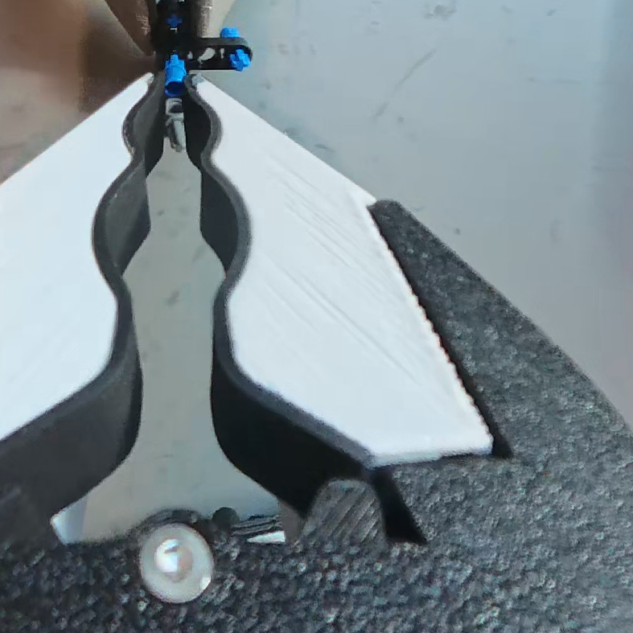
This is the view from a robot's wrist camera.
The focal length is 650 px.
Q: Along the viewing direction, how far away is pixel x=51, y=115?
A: roughly 0.161 m
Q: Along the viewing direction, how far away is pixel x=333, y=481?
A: roughly 0.068 m
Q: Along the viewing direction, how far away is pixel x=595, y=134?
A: roughly 0.198 m
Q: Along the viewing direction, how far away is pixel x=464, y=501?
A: roughly 0.070 m
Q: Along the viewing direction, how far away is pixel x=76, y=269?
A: roughly 0.081 m
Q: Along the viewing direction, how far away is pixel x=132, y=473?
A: roughly 0.184 m
